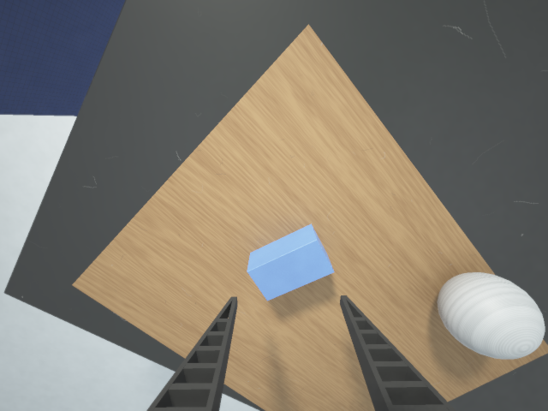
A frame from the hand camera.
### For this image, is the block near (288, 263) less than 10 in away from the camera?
yes

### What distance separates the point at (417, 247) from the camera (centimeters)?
21.4 cm

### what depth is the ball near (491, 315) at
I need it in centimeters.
17.2 cm

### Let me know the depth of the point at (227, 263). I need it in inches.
8.6 in

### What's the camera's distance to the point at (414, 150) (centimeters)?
18.3 cm

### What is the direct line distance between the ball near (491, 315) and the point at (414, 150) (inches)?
5.4 in

